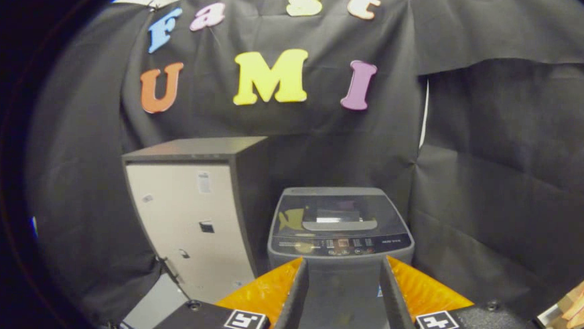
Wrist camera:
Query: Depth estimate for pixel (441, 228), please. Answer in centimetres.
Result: It's roughly 77.4 centimetres from the lens.
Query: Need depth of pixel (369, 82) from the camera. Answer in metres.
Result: 0.991 metres from the camera.
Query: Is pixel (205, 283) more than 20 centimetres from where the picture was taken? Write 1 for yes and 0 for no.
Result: 1
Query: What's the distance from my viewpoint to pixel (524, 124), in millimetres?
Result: I'd say 341 millimetres.
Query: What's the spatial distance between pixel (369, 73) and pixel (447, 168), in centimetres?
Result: About 66.7 centimetres apart.
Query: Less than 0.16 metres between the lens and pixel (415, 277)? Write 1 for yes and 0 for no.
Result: 1
